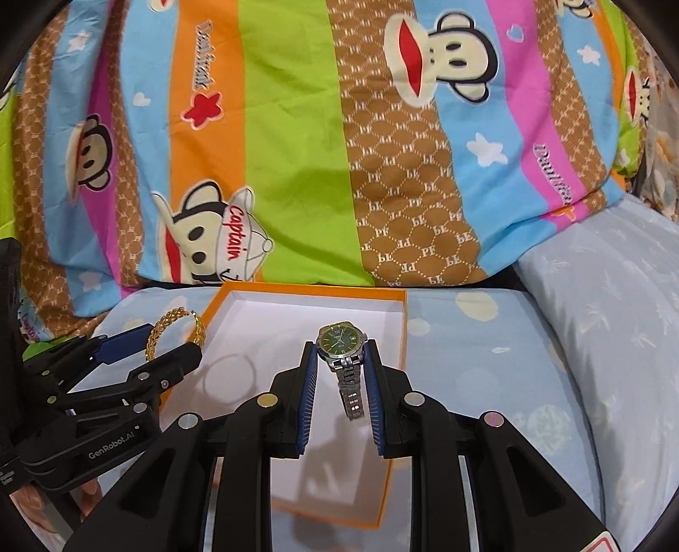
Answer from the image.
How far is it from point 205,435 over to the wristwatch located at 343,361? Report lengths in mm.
Approximately 72 millimeters.

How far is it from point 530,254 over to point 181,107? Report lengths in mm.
Approximately 548 millimeters.

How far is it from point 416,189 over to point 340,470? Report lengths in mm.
Approximately 325 millimeters.

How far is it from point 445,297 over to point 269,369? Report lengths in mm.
Approximately 200 millimeters.

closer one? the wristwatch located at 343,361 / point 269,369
The wristwatch located at 343,361.

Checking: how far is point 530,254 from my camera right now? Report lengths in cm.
Approximately 26 centimeters.

